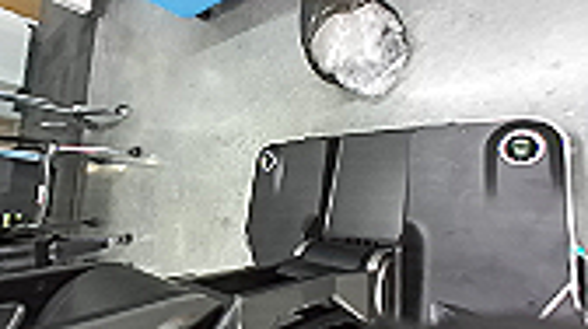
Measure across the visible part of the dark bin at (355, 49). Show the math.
Physical size ~ 30.1 cm
Endpoints: (306, 49), (411, 49)
Size in pixels = 411 - 306 = 105 px
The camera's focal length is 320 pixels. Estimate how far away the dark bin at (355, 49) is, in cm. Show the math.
Distance from the camera = focal length * physical size / size in pixels = 320 * 30.1 / 105 = 91.7 cm
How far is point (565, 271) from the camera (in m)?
0.428
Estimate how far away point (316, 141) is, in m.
0.752
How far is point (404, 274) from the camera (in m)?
0.540
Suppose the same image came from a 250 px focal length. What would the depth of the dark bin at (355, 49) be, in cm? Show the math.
Distance from the camera = focal length * physical size / size in pixels = 250 * 30.1 / 105 = 71.7 cm
